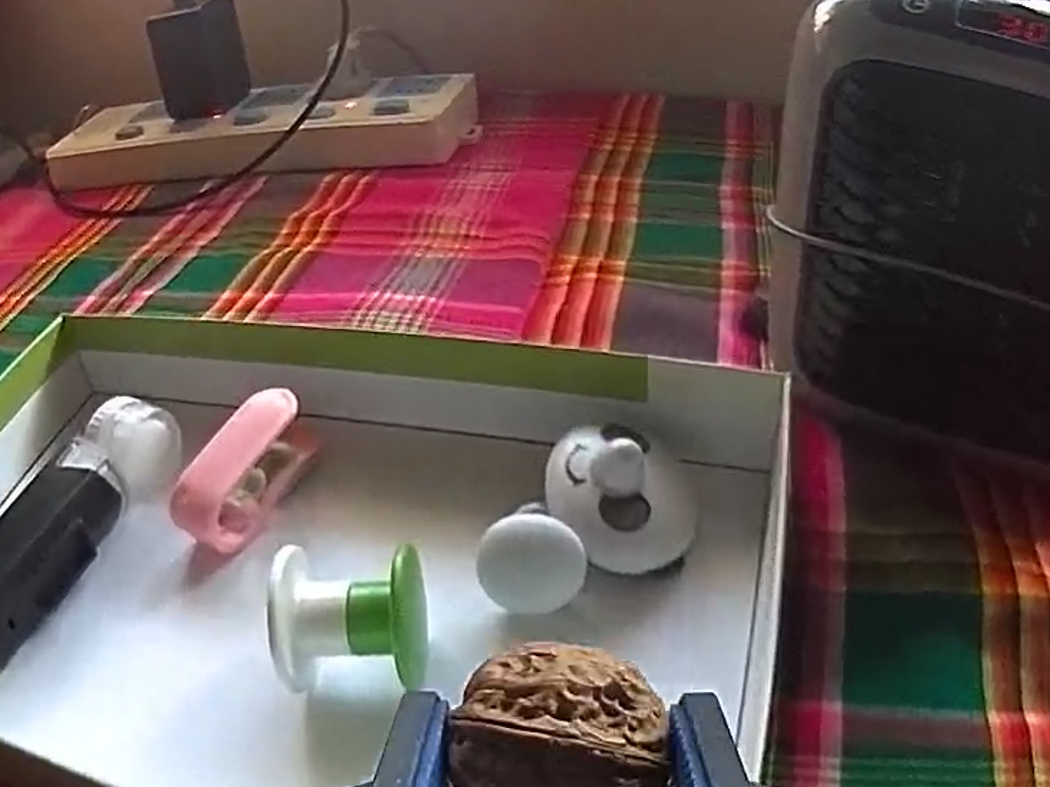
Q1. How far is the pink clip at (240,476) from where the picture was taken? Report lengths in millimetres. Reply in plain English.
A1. From the lens, the pink clip at (240,476) is about 223 millimetres away.

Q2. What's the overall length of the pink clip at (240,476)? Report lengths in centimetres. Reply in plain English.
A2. The physical length of the pink clip at (240,476) comes to roughly 4.6 centimetres.

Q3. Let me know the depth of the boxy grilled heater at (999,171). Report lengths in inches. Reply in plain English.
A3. Along the camera's viewing axis, the boxy grilled heater at (999,171) is 7.1 inches out.

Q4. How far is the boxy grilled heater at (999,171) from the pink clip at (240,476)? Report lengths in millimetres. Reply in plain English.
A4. The distance of the boxy grilled heater at (999,171) from the pink clip at (240,476) is about 205 millimetres.

